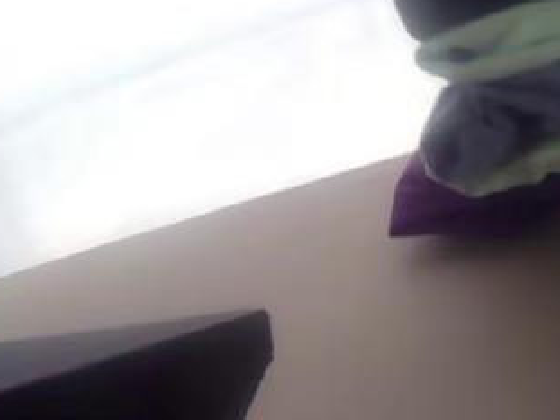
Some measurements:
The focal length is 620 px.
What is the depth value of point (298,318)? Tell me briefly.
It's roughly 383 mm from the lens.

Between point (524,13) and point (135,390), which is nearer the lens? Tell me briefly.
It looks like point (135,390) is nearer.

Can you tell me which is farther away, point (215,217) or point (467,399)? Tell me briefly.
I think point (215,217).

